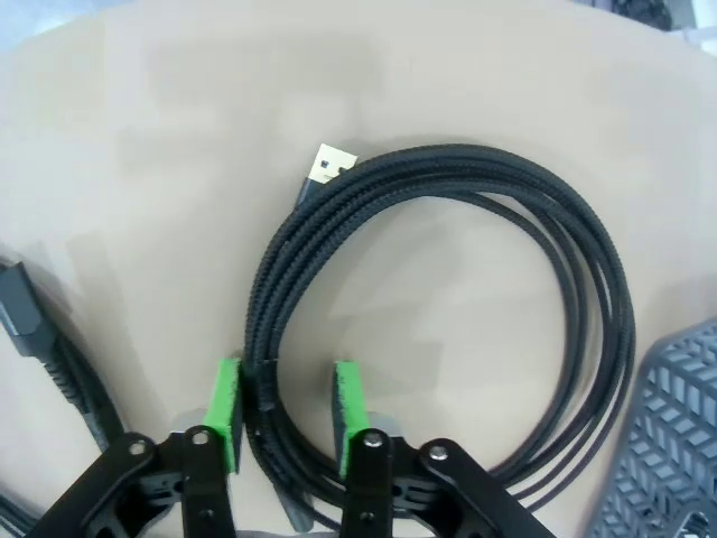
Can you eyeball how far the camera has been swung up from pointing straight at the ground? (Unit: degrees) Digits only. 17
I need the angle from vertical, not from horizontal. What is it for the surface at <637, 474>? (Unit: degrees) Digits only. 1
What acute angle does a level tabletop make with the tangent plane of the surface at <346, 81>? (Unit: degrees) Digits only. 0
